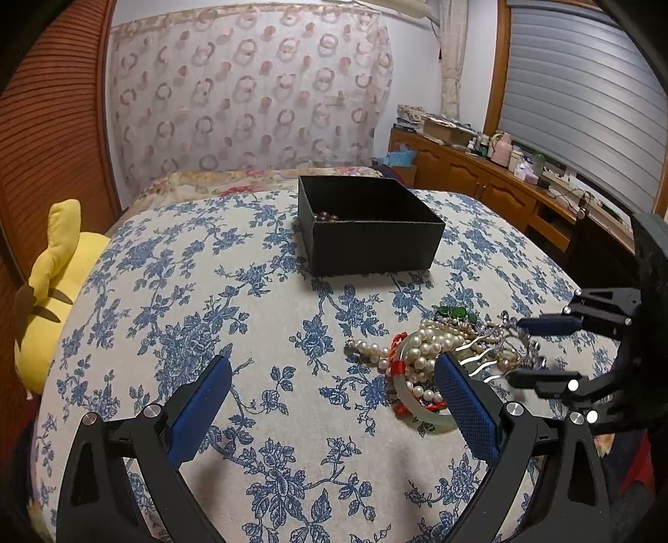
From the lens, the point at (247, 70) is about 1348 mm away.
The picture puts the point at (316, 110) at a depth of 1738 mm.
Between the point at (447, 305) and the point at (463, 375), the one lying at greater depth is the point at (447, 305).
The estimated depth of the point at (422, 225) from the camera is 220 mm.
